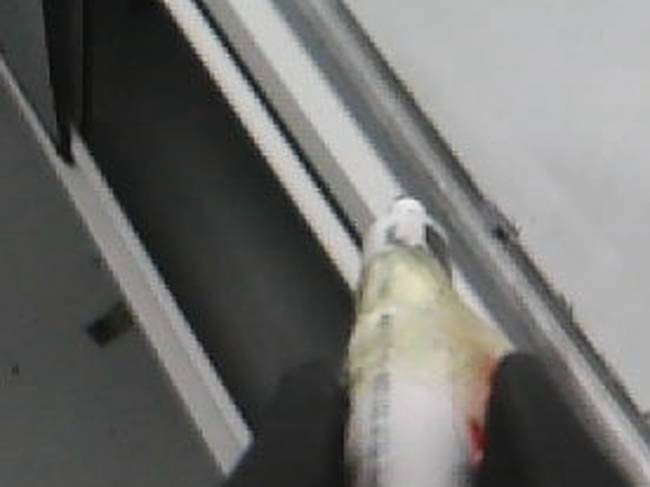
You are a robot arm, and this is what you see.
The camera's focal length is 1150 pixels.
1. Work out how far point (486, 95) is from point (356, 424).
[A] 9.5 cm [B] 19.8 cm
[B]
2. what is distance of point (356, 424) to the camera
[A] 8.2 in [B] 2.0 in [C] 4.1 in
[C]
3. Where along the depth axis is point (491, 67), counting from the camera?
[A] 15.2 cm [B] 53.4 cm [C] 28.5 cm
[C]
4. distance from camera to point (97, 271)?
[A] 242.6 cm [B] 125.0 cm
[B]
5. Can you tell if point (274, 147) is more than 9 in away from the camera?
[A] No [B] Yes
[B]
